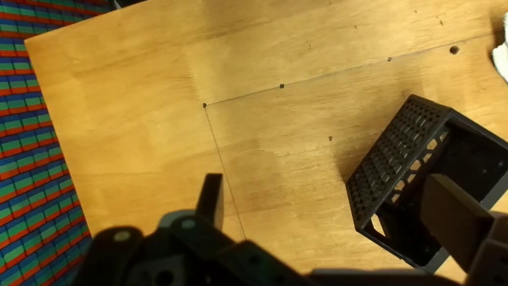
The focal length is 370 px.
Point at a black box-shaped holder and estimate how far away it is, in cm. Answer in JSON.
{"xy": [463, 150], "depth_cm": 39.3}
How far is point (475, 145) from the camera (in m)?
0.374
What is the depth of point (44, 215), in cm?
66.8
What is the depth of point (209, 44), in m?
0.463
